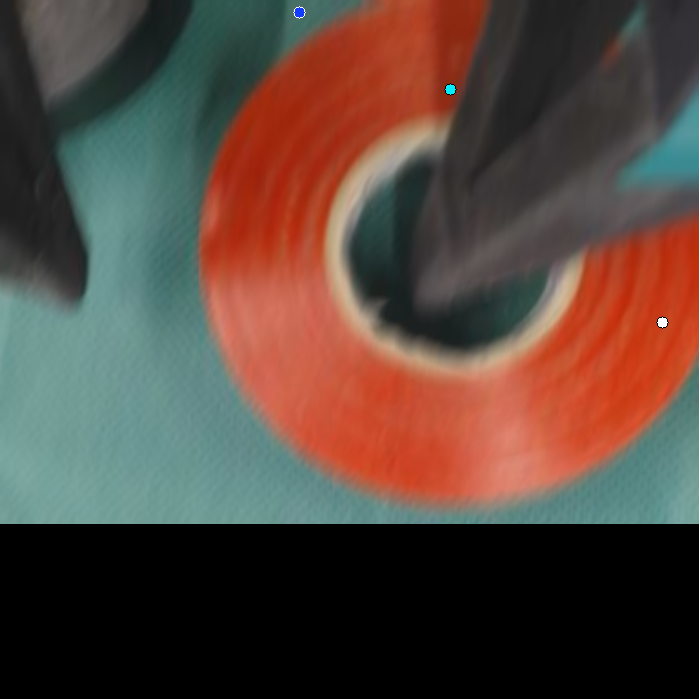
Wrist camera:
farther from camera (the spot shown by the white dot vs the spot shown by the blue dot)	the spot shown by the blue dot
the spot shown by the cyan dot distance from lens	15 cm
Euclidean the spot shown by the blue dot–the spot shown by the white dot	8 cm
